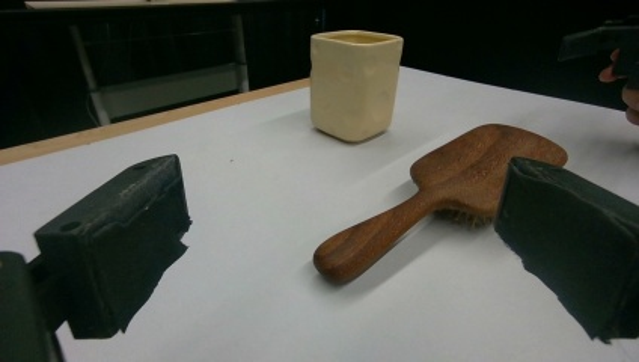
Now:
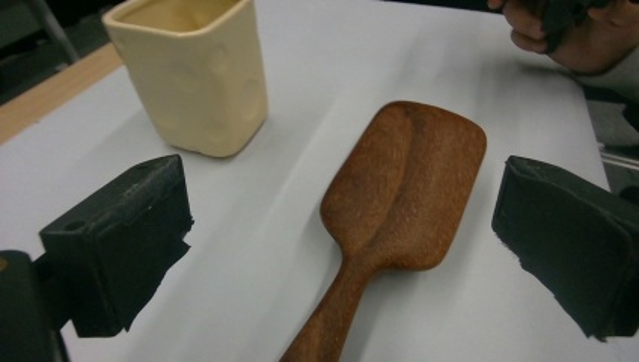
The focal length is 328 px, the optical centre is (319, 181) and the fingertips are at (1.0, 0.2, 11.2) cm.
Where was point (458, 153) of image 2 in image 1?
[535, 155]
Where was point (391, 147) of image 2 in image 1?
[478, 141]
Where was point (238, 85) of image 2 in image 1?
[377, 90]
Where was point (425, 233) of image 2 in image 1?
[488, 188]
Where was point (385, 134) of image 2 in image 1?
[475, 135]
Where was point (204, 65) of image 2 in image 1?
[360, 66]
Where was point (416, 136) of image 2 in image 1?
[501, 139]
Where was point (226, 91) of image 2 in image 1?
[368, 89]
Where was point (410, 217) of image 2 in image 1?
[479, 177]
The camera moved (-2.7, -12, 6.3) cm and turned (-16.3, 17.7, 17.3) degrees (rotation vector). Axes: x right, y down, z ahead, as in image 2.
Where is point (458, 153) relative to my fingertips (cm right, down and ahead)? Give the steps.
Match in image 1: (535, 155)
Lens distortion: small
Corrected for the turn = (535, 155) rotated by (16.3, -17.7, -17.3) degrees = (394, 20)
Shift in y = 20 − 153 = -133 px
Pixels from centre = 20 − 181 = -161 px
Depth = (focal length × move down − pixels from centre × move ahead) ÷ shift = (328 × (-12) − (-161) × 6.3) ÷ (-133) = (-3936 − (-1014.3)) ÷ (-133) = -2921.7 ÷ (-133) = 22.0 cm
Right of the camera = (x − centre x) × depth ÷ focal length = (458 − 319) × 22.0 ÷ 328 = 9.3 cm
Down from the camera = (y − centre y) × depth ÷ focal length = (153 − 181) × 22.0 ÷ 328 = -1.9 cm
From the fingertips = (right, down, depth) − fingertips = (9.3, -1.9, 22.0) − (1.0, 0.2, 11.2) = (8.3, -2.1, 10.8) cm
Between the fingers? no
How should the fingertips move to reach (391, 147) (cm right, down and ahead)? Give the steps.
Match in image 1: (478, 141)
Lens distortion: small
Corrected for the turn = (478, 141) rotated by (16.3, -17.7, -17.3) degrees = (343, 17)
Shift in y = 17 − 147 = -130 px
Pixels from centre = 17 − 181 = -164 px
Depth = (focal length × move down − pixels from centre × move ahead) ÷ shift = (328 × (-12) − (-164) × 6.3) ÷ (-130) = (-3936 − (-1033.2)) ÷ (-130) = -2902.8 ÷ (-130) = 22.3 cm
Right of the camera = (x − centre x) × depth ÷ focal length = (391 − 319) × 22.3 ÷ 328 = 4.9 cm
Down from the camera = (y − centre y) × depth ÷ focal length = (147 − 181) × 22.3 ÷ 328 = -2.3 cm
From the fingertips = (right, down, depth) − fingertips = (4.9, -2.3, 22.3) − (1.0, 0.2, 11.2) = (3.9, -2.5, 11.1) cm
Between the fingers? no
